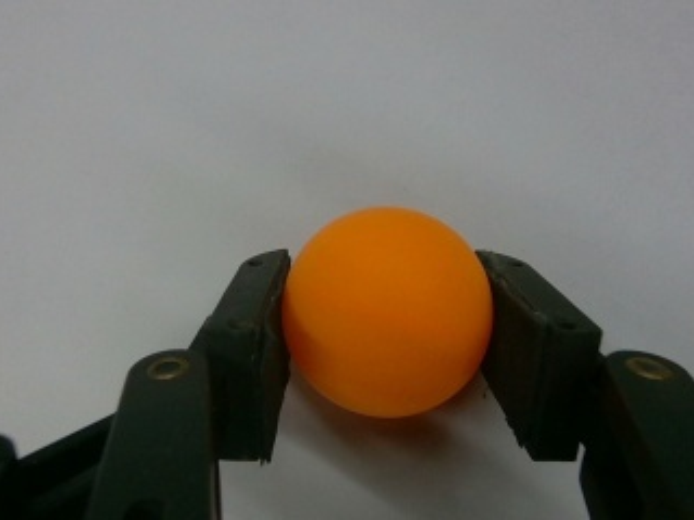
Q: What's the orange ball's width, in inches? Use a full sentence.
A: The physical width of the orange ball comes out to 1.4 inches.
Q: How far does the camera sit from the orange ball, in inches? Use a full sentence.
A: From the viewpoint of this photo, the orange ball is 2.9 inches away.
